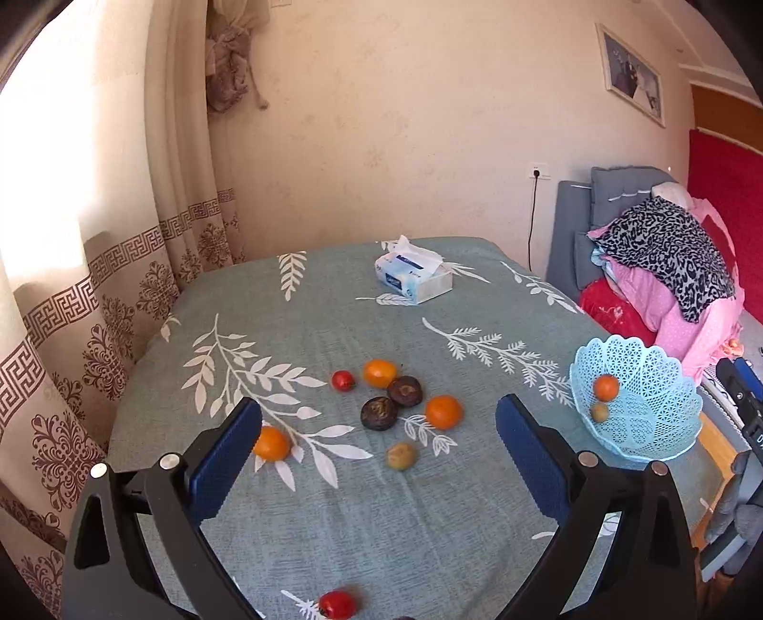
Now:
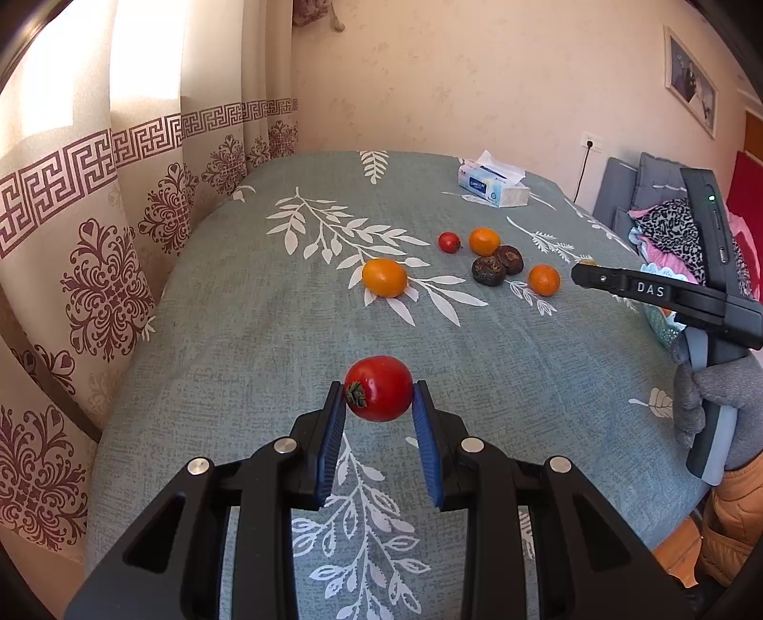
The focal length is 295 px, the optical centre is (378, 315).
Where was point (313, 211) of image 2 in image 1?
[223, 354]
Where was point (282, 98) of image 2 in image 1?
[208, 199]
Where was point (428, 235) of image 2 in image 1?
[327, 371]
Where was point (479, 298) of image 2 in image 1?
[365, 449]
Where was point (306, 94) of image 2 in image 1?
[241, 181]
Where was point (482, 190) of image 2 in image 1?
[398, 286]
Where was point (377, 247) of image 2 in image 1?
[274, 397]
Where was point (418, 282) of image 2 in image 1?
[305, 438]
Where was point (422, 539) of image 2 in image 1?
out of view
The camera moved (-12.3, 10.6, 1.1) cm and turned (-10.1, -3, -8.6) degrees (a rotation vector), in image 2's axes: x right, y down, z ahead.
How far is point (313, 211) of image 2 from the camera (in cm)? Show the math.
In image 1: (223, 354)
Lens distortion: too large to triangulate
Depth ≈ 41.5 cm
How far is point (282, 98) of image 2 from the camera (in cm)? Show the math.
In image 1: (208, 199)
Lens distortion: too large to triangulate
Depth ≈ 67.9 cm
